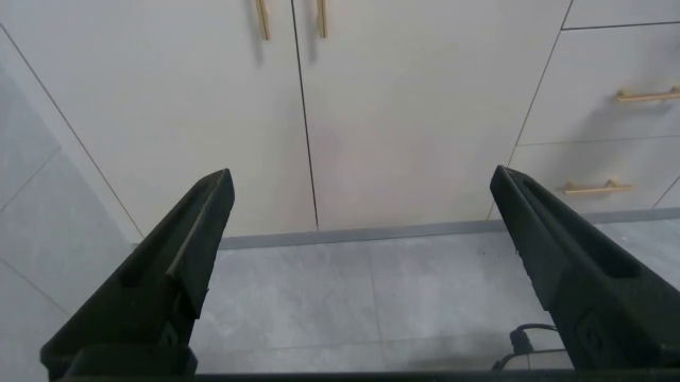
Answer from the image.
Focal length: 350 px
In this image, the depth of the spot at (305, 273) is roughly 87.3 centimetres.
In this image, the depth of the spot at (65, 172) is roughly 59.2 centimetres.
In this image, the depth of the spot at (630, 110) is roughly 65.7 centimetres.
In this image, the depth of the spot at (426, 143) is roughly 66.2 centimetres.
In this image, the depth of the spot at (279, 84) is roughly 55.1 centimetres.
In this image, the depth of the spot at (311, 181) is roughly 70.7 centimetres.
